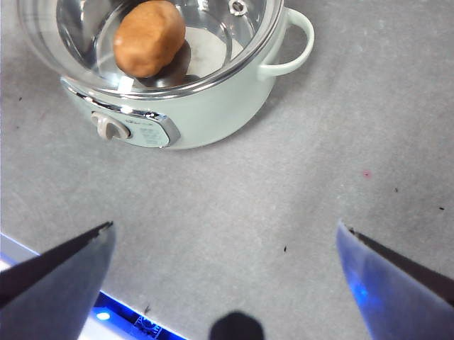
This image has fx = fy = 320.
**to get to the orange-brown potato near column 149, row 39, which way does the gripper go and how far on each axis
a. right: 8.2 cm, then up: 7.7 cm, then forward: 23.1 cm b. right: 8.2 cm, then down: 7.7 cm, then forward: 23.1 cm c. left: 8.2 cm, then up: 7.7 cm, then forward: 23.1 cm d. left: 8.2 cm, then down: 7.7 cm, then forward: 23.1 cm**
c

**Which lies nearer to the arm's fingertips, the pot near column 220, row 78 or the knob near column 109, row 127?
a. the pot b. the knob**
a

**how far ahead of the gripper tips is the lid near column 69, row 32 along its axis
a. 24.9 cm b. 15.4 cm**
a

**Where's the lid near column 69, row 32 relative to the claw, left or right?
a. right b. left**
b

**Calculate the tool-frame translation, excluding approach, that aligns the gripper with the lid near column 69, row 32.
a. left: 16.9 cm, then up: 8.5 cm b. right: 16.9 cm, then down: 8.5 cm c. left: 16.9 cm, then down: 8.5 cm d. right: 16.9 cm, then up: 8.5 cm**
a

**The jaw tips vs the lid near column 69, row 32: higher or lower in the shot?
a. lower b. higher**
a

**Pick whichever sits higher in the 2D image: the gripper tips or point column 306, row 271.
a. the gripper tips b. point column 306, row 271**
a

